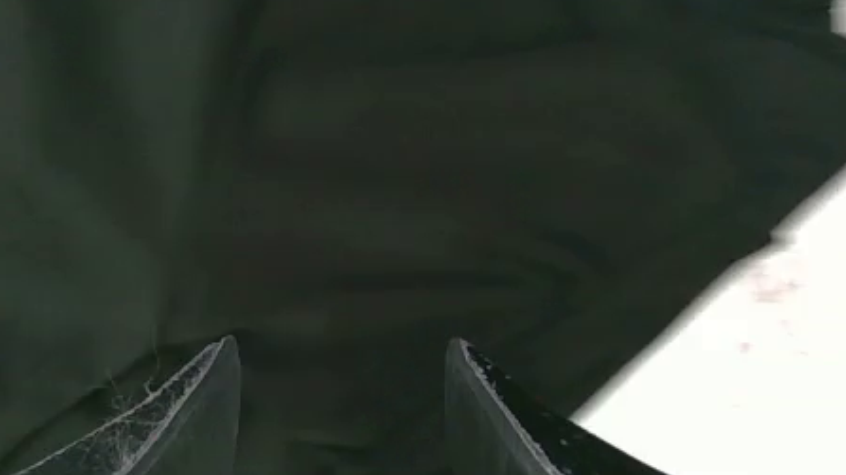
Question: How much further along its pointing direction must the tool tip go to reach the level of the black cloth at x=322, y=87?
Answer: About 91 millimetres along the axis.

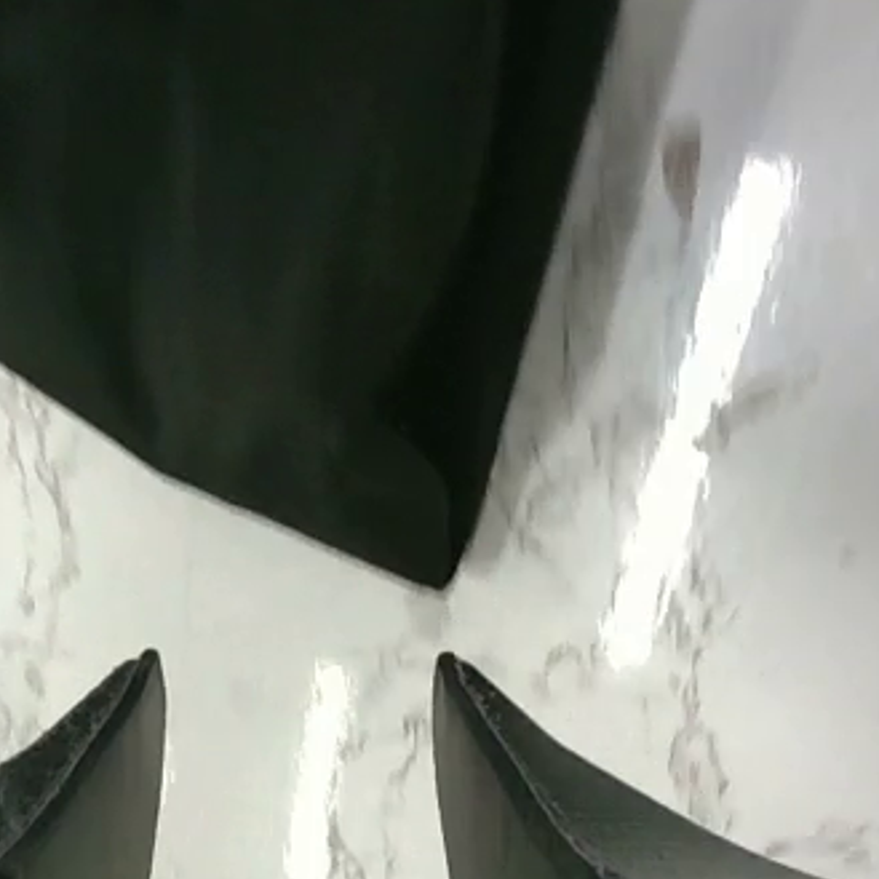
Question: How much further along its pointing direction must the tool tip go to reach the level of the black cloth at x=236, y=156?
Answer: About 121 millimetres along the axis.

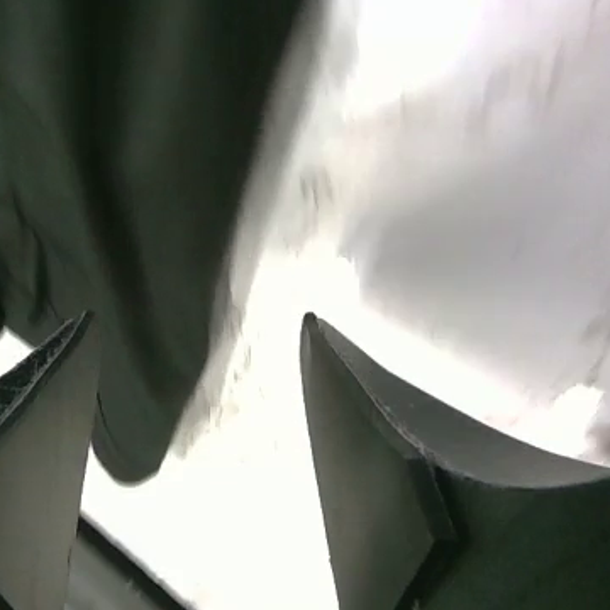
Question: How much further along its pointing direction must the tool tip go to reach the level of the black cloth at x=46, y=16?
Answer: About 64 millimetres along the axis.

